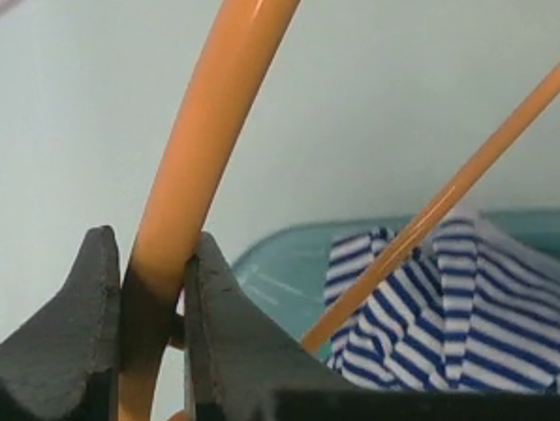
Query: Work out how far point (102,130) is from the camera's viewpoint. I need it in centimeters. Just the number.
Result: 66.5
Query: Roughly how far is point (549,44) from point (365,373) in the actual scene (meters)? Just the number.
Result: 0.249
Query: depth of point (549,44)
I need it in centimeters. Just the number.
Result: 48.5
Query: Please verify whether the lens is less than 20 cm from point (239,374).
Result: yes
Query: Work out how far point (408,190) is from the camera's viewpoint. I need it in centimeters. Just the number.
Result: 50.6
